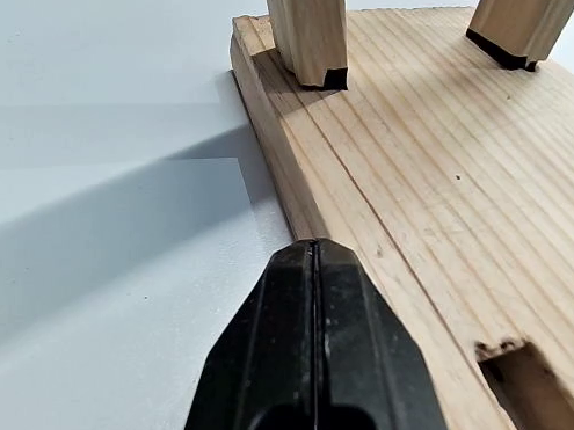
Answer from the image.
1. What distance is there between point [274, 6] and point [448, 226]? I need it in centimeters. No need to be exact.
10 centimeters
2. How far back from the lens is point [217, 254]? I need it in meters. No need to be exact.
0.12 meters
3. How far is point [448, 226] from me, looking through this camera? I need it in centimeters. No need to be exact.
10 centimeters
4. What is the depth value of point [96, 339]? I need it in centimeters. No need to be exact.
10 centimeters
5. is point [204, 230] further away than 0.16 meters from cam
no
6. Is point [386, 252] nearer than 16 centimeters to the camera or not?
yes
